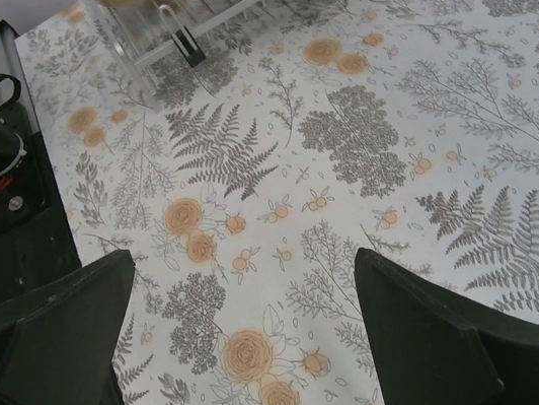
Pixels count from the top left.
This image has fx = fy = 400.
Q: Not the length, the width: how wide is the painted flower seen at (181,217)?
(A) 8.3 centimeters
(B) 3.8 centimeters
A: (B) 3.8 centimeters
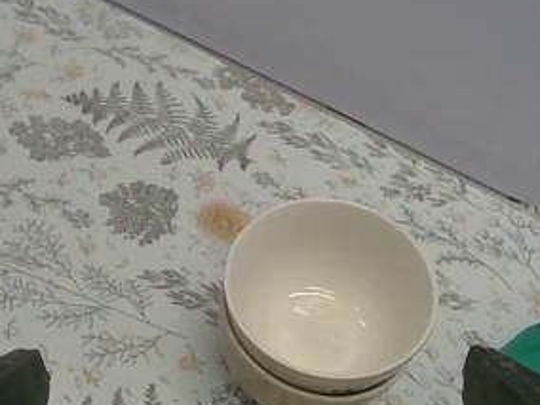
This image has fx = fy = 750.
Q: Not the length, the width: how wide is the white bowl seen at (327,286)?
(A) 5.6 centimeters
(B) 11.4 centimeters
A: (B) 11.4 centimeters
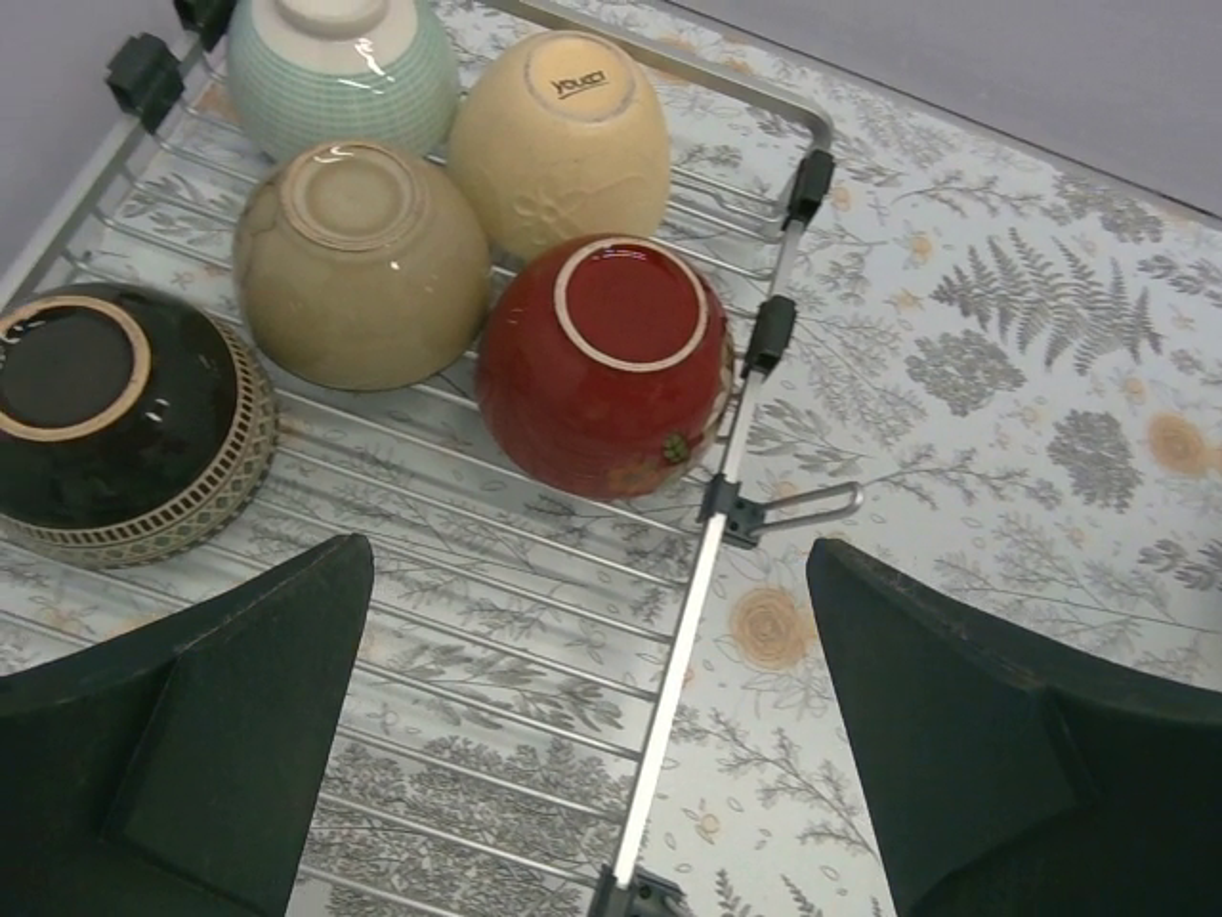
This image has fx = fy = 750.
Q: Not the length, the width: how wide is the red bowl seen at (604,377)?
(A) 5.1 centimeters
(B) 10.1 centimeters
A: (B) 10.1 centimeters
